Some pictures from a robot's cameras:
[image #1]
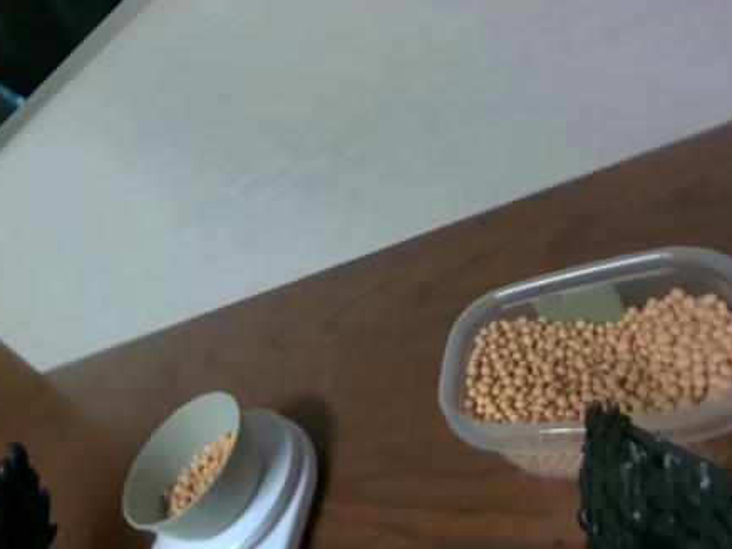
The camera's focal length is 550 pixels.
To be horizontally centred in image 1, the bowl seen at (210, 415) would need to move right.
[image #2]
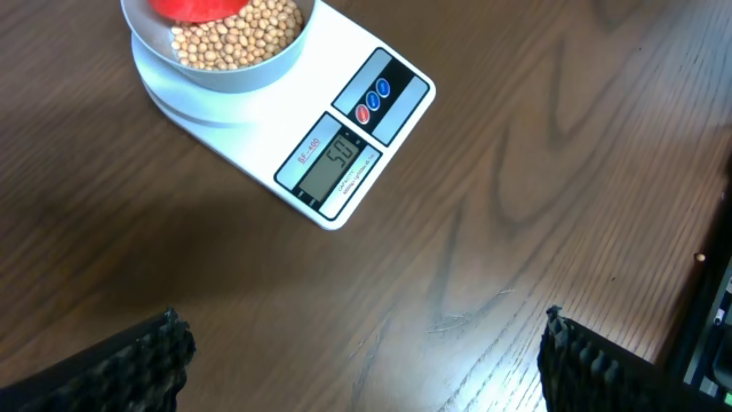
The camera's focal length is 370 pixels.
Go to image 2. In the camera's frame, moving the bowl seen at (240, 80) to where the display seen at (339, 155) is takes 5.8 cm right, 4.1 cm down and 4.9 cm forward.
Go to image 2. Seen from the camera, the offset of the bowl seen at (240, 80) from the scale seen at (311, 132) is 3.8 cm left, 2.3 cm up and 4.7 cm back.
